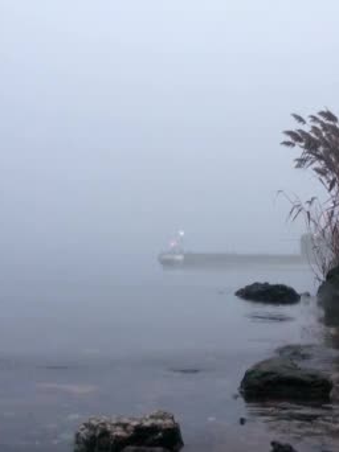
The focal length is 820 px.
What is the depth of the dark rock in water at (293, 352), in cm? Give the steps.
Edges: (273, 352), (314, 352)
Actual span ≈ 27.2 cm
Span in the image = 314 - 273 = 41 px
Depth = focal length * actual span / span in the image = 820 * 27.2 / 41 = 544.0 cm
